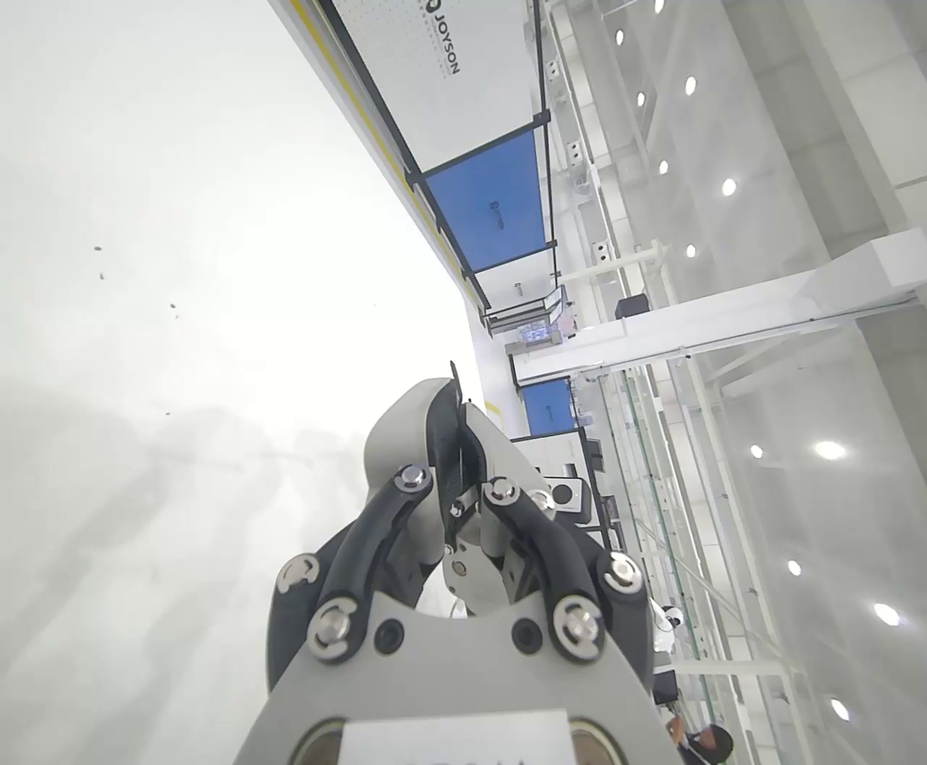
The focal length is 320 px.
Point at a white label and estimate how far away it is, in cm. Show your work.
Position in the image: (523, 737)
Endpoints: (342, 737), (570, 737)
Apparent size = 570 - 342 = 228 px
Actual size ≈ 3.4 cm
Depth = focal length · actual size / apparent size = 320 · 3.4 / 228 = 4.8 cm
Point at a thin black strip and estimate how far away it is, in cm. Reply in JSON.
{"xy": [542, 118], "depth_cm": 173.5}
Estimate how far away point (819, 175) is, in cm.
297.6
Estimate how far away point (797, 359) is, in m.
3.26
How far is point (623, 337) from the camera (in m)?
3.33
